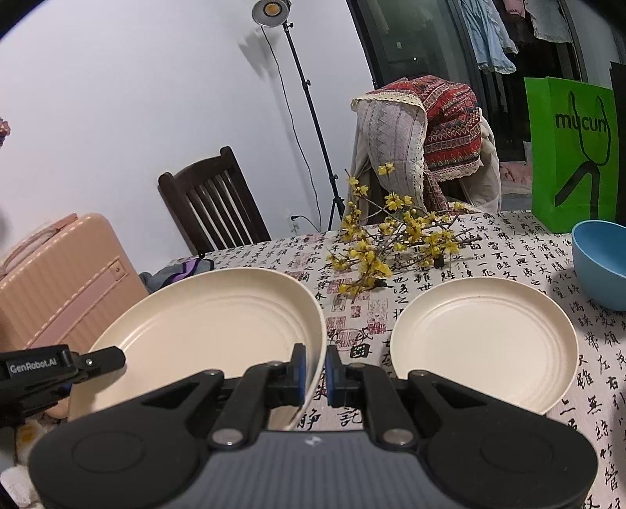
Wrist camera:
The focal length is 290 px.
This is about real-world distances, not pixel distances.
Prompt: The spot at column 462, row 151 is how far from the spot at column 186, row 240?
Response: Around 963 mm.

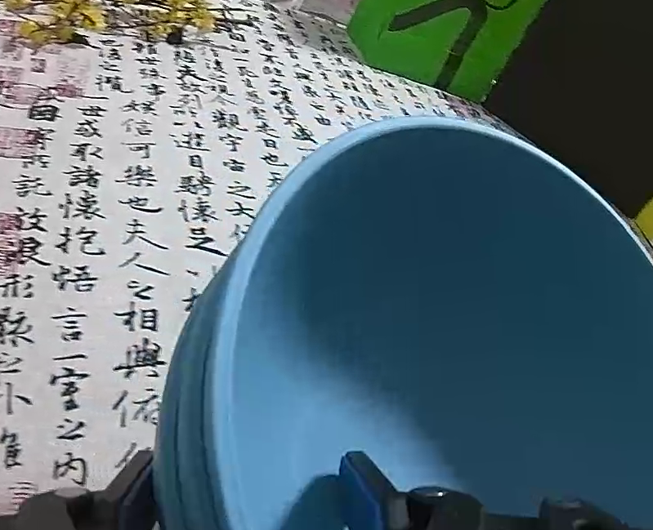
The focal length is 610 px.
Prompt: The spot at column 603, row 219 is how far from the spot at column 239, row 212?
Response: Around 286 mm.

